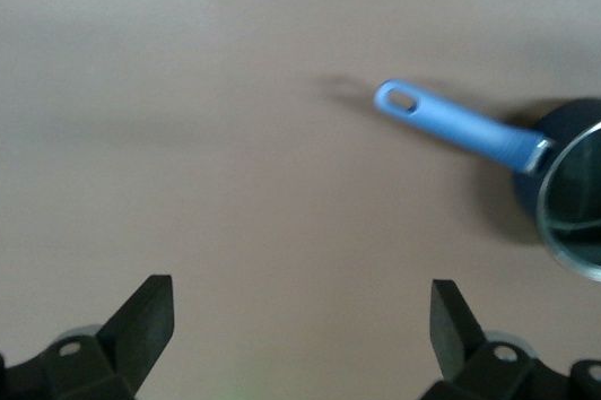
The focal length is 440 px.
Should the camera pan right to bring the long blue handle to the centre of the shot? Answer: yes
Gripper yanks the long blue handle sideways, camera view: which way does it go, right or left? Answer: left
